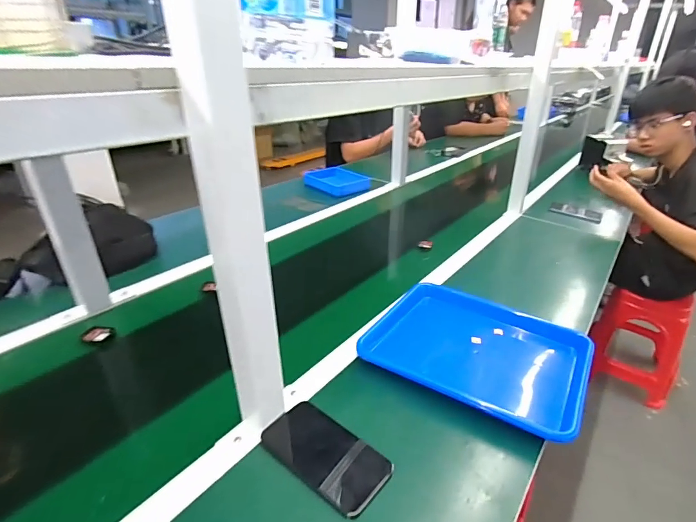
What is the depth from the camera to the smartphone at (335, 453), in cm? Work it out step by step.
Edges: (279, 417), (375, 497)
Real span parallel to the image plane ~ 15.3 cm
Span in pixels = sqrt((375 - 279)**2 + (497 - 417)**2) = 125 px
Focal length ~ 400 px
Distance = focal length * real span / span in pixels = 400 * 15.3 / 125 = 49.0 cm
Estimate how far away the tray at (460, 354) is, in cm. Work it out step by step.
Edges: (361, 336), (579, 431)
Real span parallel to the image plane ~ 39.8 cm
Span in pixels = sqrt((579 - 361)**2 + (431 - 336)**2) = 238 px
Distance = focal length * real span / span in pixels = 400 * 39.8 / 238 = 66.9 cm
